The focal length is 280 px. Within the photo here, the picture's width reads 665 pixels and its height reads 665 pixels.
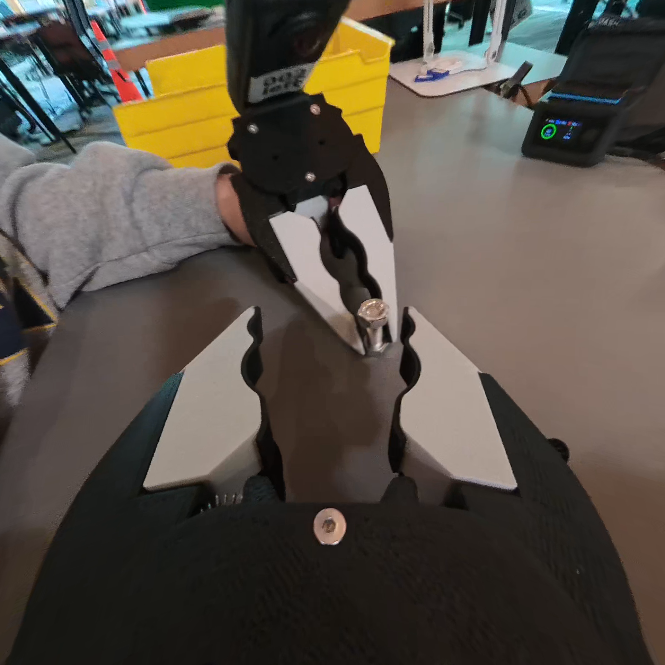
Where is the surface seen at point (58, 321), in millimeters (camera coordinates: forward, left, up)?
(252, 248, 10)

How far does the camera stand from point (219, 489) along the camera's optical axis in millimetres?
64

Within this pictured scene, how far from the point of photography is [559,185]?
0.893ft

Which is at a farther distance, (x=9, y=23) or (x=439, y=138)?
(x=9, y=23)

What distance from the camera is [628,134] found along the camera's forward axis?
1.010 ft

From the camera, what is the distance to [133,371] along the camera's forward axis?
20.8cm

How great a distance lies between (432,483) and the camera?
6.6cm

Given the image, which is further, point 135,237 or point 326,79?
point 326,79

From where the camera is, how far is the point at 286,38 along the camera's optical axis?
110 millimetres

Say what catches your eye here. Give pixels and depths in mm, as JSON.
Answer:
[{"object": "grey sleeve", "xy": [108, 215], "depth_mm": 227}, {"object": "lit screen", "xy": [575, 133], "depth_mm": 270}, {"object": "yellow bin", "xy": [187, 108], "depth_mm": 275}]

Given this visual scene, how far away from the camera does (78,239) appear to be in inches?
9.15

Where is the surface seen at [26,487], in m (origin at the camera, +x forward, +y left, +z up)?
(0.167, 0.184, -0.093)

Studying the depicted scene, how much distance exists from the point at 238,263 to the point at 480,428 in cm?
25.0

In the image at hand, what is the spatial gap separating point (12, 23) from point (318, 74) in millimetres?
5159

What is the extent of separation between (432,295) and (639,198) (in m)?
0.22

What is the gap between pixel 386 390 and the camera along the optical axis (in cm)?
17.4

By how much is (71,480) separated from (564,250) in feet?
1.24
